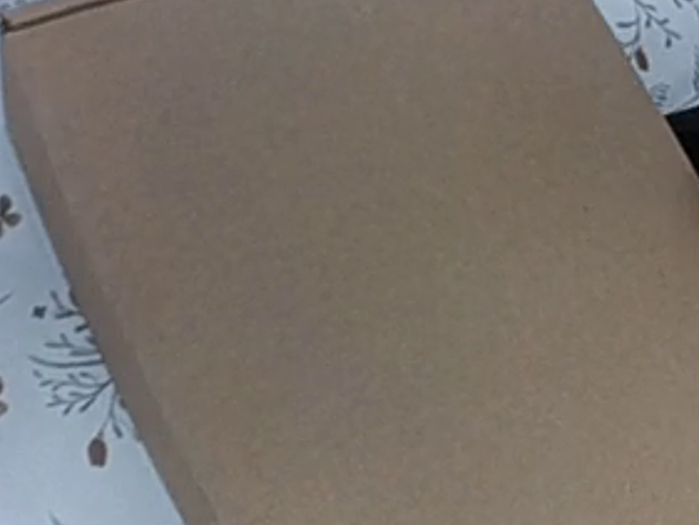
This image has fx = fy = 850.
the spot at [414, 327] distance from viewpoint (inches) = 7.8
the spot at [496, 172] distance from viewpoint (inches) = 8.6
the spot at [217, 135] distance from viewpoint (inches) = 7.7
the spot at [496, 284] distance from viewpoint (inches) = 8.2
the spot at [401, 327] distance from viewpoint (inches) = 7.7
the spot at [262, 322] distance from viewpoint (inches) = 7.3
